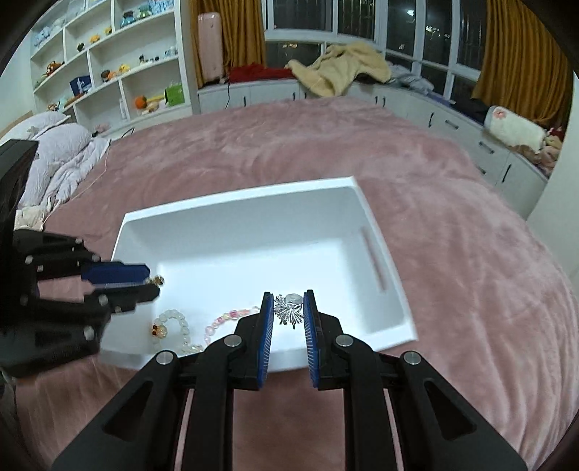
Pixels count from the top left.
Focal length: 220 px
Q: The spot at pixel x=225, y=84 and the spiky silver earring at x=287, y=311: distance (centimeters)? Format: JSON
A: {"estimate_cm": 163.4}
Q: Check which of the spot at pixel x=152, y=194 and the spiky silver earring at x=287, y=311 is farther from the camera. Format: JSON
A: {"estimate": "spot at pixel x=152, y=194"}
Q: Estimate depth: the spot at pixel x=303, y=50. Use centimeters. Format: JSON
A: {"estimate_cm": 152.3}
